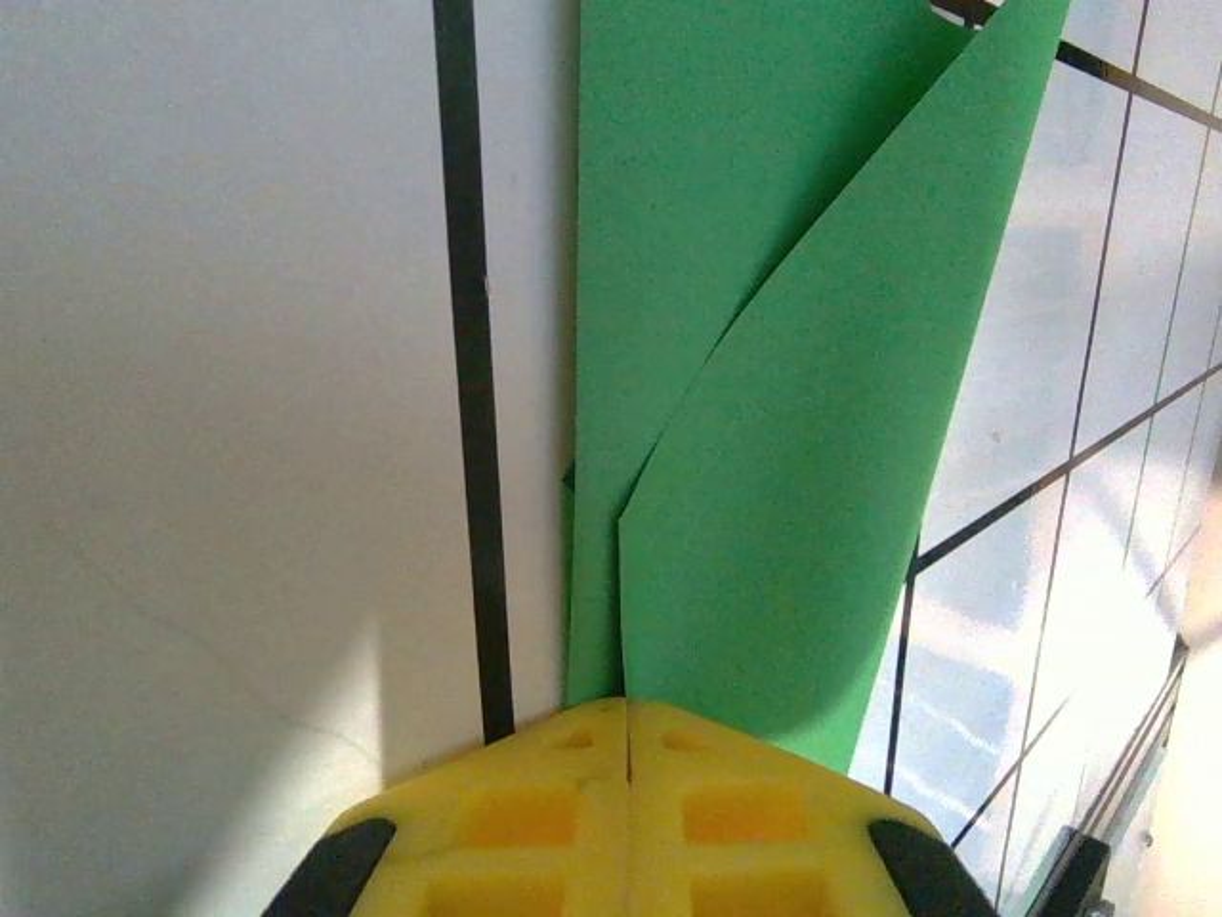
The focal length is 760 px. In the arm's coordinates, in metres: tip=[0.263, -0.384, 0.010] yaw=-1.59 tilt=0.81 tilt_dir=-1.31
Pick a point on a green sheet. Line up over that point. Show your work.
Green sheet: pixel (825, 151)
Spot straight below the gripper: (609, 732)
Gap right in the image ≈ 0.034 m
Gap up in the image ≈ 0.071 m
Image right, in the arm's axes = (cos(yaw), sin(yaw)) = (cos(-1.59), sin(-1.59)) = (-0.019, -1.000)
Image up, in the arm's axes = (-sin(yaw), cos(yaw)) = (1.000, -0.019)
Move = gap right * image right + gap up * image up = 0.034 * (-0.019, -1.000) + 0.071 * (1.000, -0.019) = (0.070, -0.035) m
Goal = tip + move = (0.263, -0.384) + (0.070, -0.035) = (0.333, -0.419) m
Distance to move = sqrt(0.070^2 + (-0.035)^2) = 0.078 m
Lined up to begin with (within 0.02 m)? 0.078 >= 0.02, so no
